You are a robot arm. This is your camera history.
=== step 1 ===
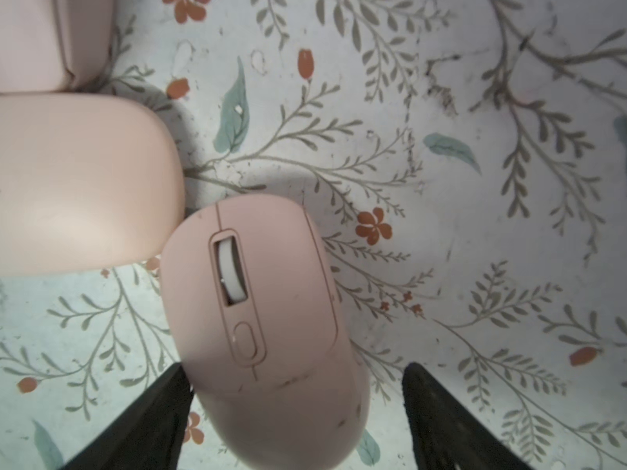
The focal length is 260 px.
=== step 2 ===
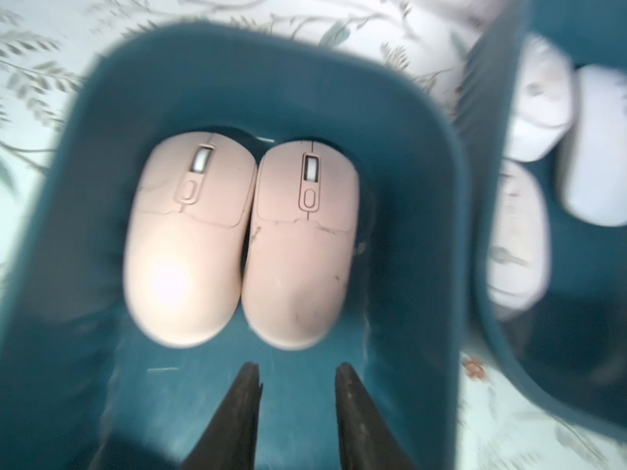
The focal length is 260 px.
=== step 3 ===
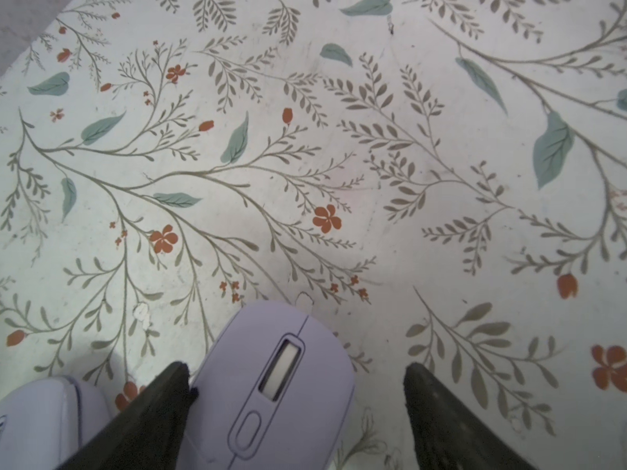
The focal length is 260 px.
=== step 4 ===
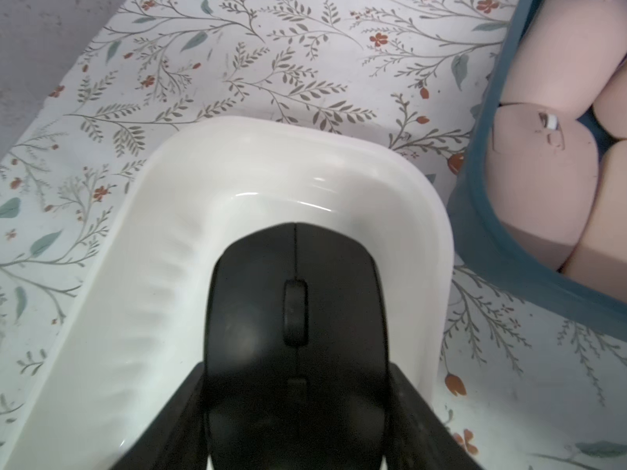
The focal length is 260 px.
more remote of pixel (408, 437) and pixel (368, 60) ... pixel (368, 60)
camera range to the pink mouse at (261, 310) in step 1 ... 8 cm
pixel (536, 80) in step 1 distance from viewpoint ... 10 cm
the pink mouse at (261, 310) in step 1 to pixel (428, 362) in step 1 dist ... 8 cm
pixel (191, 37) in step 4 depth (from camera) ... 26 cm
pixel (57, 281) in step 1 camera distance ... 11 cm
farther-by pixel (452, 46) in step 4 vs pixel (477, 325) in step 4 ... 7 cm
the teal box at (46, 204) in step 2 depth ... 9 cm
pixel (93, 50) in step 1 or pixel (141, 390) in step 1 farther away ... pixel (141, 390) in step 1
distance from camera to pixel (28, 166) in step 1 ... 8 cm
